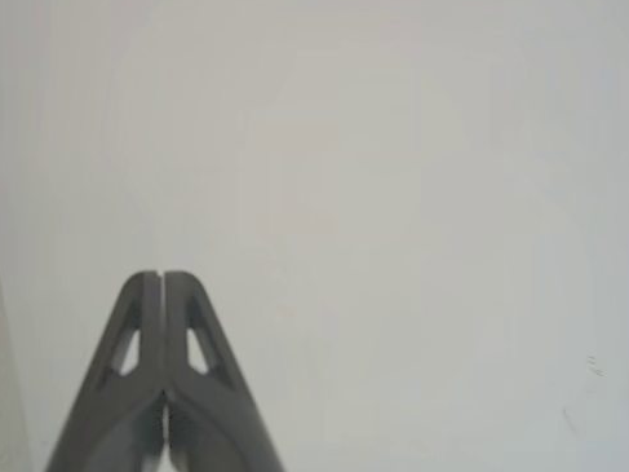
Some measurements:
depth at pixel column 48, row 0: 48.5 centimeters.
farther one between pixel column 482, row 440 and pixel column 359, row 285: Pixel column 482, row 440.
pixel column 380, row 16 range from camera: 54.3 centimeters.
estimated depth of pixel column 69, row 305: 66.8 centimeters.
